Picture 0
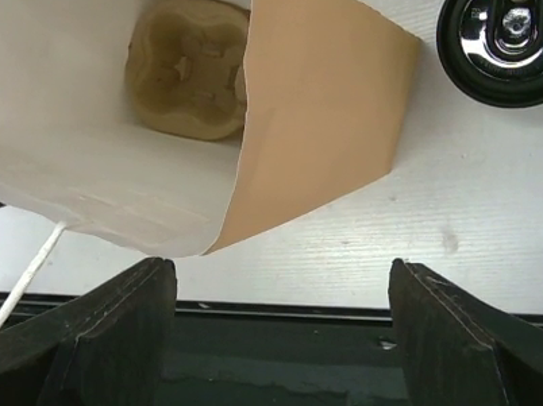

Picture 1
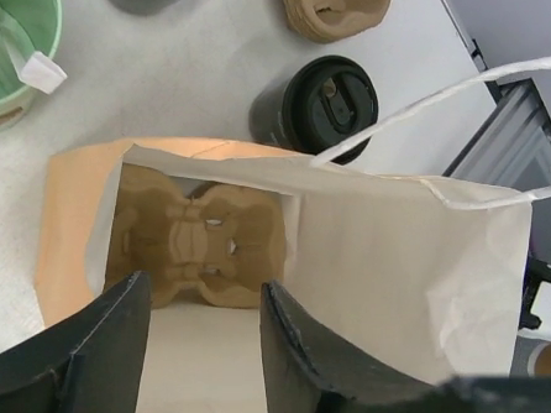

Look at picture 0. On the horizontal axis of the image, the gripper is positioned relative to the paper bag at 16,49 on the right.
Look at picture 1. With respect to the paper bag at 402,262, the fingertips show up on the left side of the frame.
